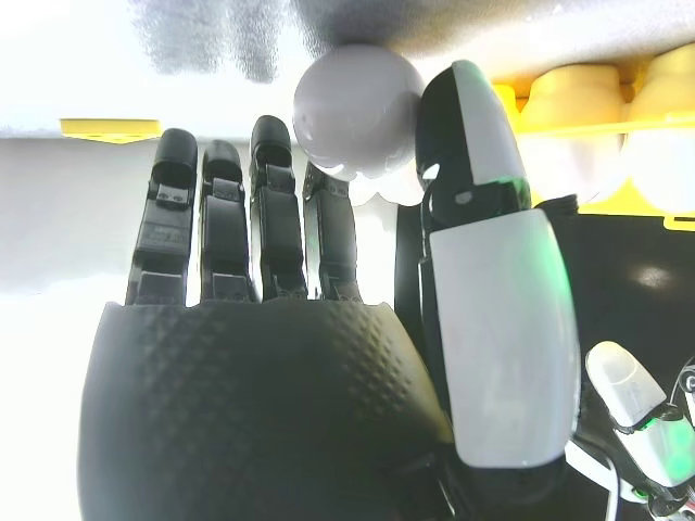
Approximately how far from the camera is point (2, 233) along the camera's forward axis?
0.824 feet

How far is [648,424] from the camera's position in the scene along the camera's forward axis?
0.197 metres

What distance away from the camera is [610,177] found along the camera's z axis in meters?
0.157

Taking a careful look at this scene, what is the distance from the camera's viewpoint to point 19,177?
0.250 m

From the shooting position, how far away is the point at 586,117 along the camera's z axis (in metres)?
0.146

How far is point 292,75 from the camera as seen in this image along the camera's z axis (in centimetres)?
15.0

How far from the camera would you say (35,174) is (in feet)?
0.842
